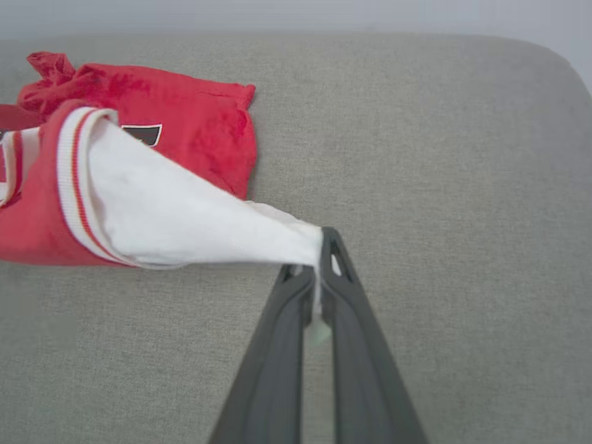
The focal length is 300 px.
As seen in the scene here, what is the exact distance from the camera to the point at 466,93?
317mm

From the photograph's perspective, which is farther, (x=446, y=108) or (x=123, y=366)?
(x=446, y=108)

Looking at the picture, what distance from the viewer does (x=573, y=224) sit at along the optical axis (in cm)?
24.8

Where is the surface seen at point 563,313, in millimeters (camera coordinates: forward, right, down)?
(221, 210, 72)

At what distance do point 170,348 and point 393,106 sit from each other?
306mm

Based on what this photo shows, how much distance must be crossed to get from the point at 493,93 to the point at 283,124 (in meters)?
0.234

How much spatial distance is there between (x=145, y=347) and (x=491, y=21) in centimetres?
66.9

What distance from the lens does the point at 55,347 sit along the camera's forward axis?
0.815 feet

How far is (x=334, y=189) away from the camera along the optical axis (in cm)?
27.4

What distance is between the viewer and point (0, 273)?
27.3 centimetres

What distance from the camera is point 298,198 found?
27.2 cm

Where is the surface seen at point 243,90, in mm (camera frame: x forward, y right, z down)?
(330, -57, -144)

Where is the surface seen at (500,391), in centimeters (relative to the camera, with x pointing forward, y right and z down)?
(20.6, 14.7, 12.2)

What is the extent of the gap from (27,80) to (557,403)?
2.150 ft

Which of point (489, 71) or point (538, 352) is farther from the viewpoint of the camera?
point (489, 71)

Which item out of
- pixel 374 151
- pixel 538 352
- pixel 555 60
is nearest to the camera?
pixel 538 352

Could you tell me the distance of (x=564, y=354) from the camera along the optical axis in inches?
8.26

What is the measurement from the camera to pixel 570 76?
0.336 metres

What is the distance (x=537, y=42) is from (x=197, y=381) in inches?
28.15

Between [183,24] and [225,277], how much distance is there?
53.2 centimetres

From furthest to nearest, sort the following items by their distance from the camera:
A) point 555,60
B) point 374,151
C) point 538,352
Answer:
point 555,60 → point 374,151 → point 538,352

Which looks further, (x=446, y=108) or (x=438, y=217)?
(x=446, y=108)

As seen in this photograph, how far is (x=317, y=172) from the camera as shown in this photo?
11.12 inches
